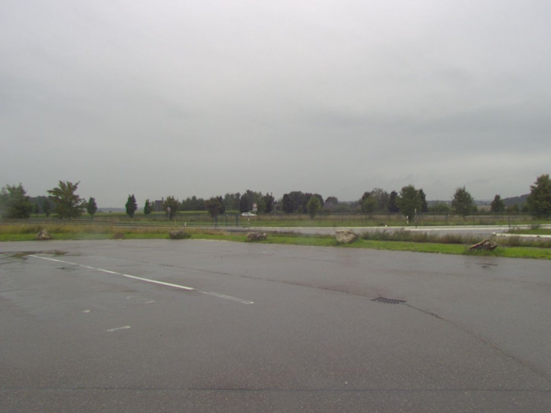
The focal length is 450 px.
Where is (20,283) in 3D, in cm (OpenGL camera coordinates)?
(-587, -172, -1072)

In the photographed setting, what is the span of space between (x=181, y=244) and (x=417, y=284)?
16090mm

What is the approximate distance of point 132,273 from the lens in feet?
39.0

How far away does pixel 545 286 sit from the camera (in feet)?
25.2

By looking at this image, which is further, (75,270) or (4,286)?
(75,270)

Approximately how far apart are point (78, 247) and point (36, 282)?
556 inches

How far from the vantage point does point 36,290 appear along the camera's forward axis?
940cm

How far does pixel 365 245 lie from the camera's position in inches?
671

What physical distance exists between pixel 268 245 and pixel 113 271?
801cm

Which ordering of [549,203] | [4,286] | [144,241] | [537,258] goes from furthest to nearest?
1. [549,203]
2. [144,241]
3. [537,258]
4. [4,286]

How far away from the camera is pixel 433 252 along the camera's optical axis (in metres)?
14.0

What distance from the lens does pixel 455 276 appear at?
9.16 meters

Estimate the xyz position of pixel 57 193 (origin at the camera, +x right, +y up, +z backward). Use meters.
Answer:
(-35.92, 2.06, -76.21)

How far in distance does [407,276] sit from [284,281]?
264 centimetres

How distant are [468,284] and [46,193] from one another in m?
79.6

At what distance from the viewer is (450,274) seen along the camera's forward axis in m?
9.37

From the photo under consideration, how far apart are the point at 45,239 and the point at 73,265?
16.5 meters

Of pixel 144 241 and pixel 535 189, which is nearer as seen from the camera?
pixel 144 241

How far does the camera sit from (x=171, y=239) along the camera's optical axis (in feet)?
87.0

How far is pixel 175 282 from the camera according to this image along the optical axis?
33.2ft

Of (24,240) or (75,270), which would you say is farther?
(24,240)

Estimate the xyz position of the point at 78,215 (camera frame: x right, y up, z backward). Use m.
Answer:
(-34.41, -1.61, -80.69)

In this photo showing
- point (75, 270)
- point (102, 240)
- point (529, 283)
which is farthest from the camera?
point (102, 240)
